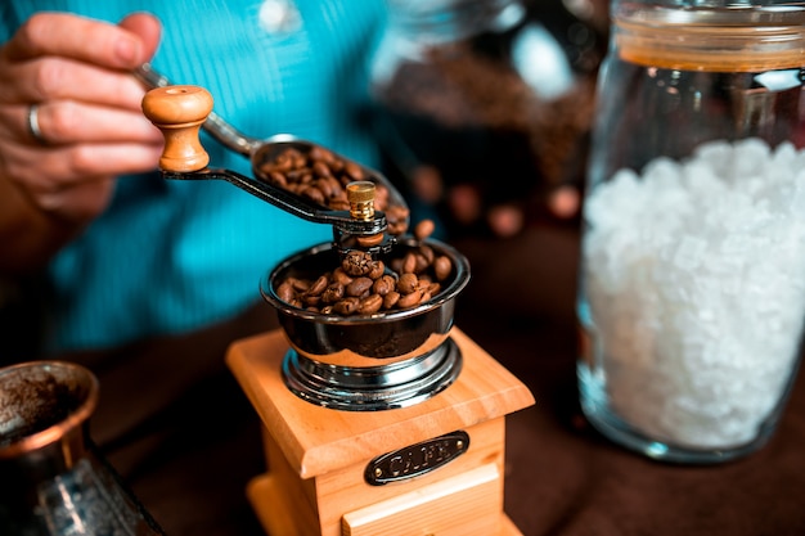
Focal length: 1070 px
From the camera's viewpoint, is the point at (700, 167) closer in than the point at (71, 375)?
Answer:
nope
Checking: how far is the metal nameplate on grinder from my camera right now? Answer in mm. A rough figure will do.
Answer:
491 mm
I'm trying to figure out if the point at (657, 217) or the wooden crank knob is closer to the camera. Which?
Answer:
the wooden crank knob
What's the camera depth reading for the point at (778, 275)? Answer in mm. A rough figure will do.
Answer:
546 mm
Roughly how far is the wooden crank knob located at (179, 125) from the metal nameplate on grinder located at (416, 459) in the actual scene? Answer in mm. A rough figure will do.
Answer:
183 mm
